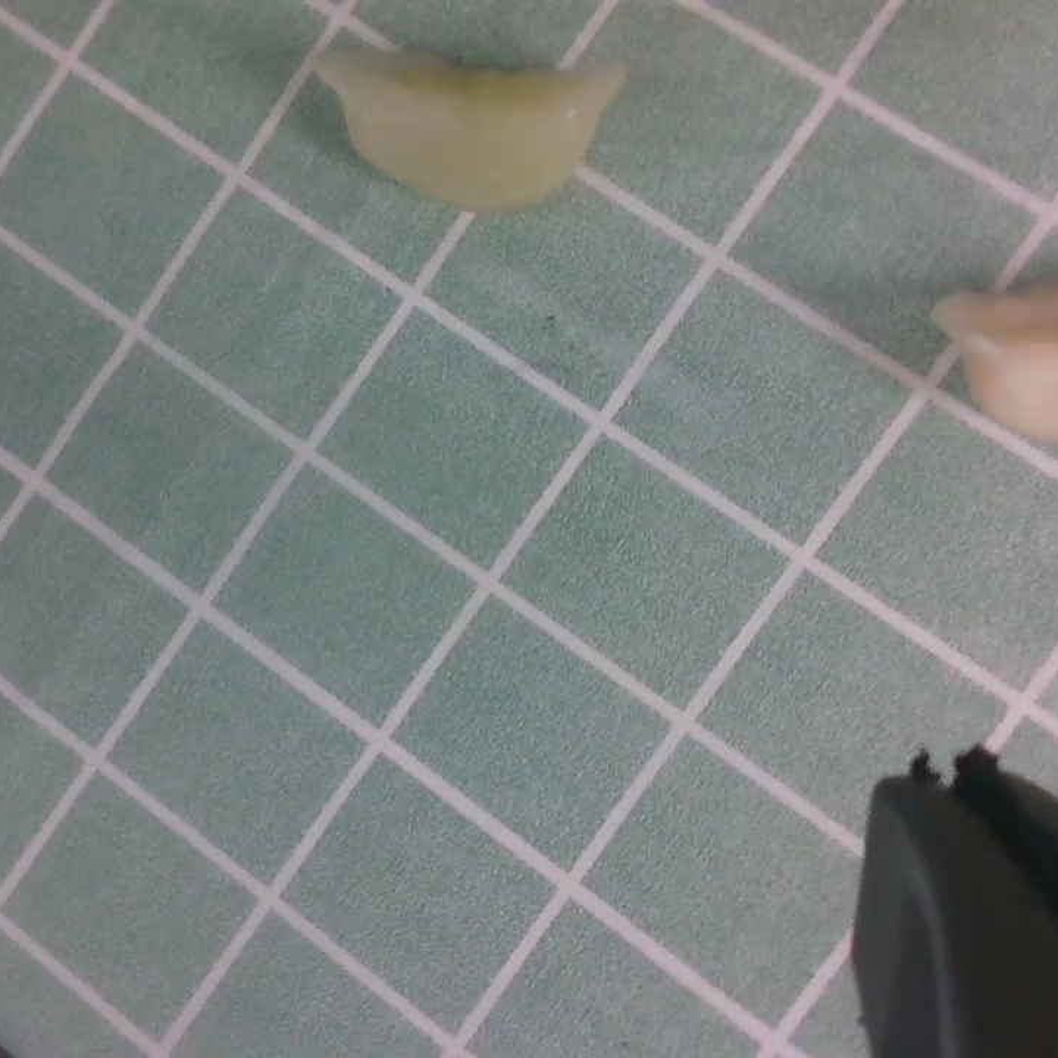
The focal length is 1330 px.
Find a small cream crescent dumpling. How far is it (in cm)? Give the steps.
Pixel: (476, 134)
Opposite edges: (464, 207), (471, 69)
Size in the image = sqrt((471 - 464)^2 + (207 - 69)^2) = 138 px
Real size ≈ 2.7 cm
Distance = focal length * real size / size in the image = 1330 * 2.7 / 138 = 26.0 cm
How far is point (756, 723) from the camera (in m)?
0.26
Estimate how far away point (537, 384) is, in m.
0.28
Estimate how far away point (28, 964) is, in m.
0.29
